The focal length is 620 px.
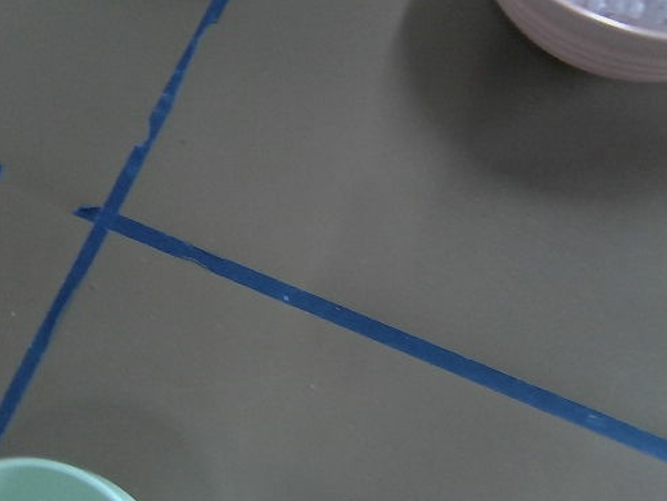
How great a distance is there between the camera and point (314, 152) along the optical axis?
354 millimetres

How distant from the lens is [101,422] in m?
0.33

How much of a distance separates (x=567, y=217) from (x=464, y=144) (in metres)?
0.07

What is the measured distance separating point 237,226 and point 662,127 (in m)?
0.24

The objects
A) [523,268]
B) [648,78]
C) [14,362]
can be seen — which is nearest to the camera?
[648,78]

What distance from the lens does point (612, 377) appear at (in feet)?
0.99

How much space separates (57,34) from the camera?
15.56 inches

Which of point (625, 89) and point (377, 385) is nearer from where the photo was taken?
point (377, 385)

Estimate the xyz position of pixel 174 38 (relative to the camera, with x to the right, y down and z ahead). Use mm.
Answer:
(-95, -127, 384)

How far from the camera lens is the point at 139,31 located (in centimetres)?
38.8

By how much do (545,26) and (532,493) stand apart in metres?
0.22

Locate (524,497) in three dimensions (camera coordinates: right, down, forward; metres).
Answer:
(0.093, 0.120, 0.293)

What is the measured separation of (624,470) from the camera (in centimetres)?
29.1

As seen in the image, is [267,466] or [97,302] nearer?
[267,466]

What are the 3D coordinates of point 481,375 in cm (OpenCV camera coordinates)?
(7.5, 6.3, 31.1)

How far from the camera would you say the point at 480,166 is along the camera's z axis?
34.0 cm

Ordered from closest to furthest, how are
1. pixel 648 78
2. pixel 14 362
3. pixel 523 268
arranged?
pixel 648 78, pixel 523 268, pixel 14 362

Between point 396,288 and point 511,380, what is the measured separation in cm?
7.5

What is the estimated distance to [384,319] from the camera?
1.064 ft

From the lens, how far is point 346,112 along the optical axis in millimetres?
358

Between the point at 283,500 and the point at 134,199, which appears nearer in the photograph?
the point at 283,500

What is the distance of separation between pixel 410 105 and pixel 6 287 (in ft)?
0.81

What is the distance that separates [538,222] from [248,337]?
0.17 m
